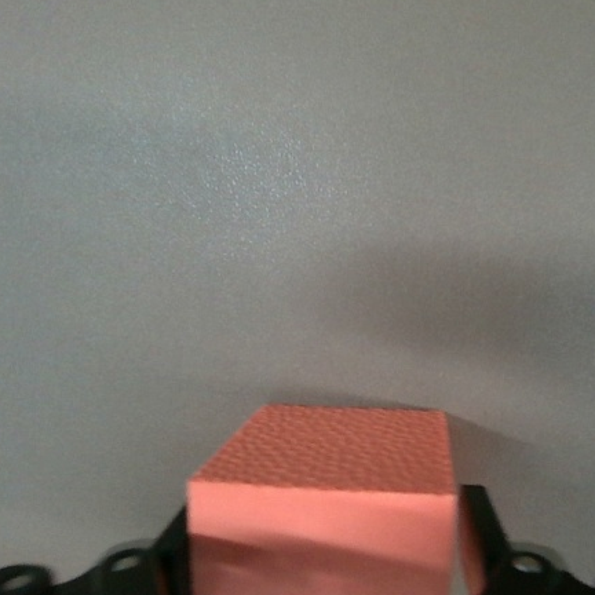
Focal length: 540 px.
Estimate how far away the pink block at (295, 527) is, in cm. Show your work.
True span ≈ 6.0 cm
Endpoints: (189, 527), (453, 527)
Apparent span = 453 - 189 = 264 px
Distance from the camera = focal length × true span / apparent span = 540 × 6.0 / 264 = 12.3 cm
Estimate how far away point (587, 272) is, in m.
0.163
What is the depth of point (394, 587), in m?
0.119
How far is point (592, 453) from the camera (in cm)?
17.1
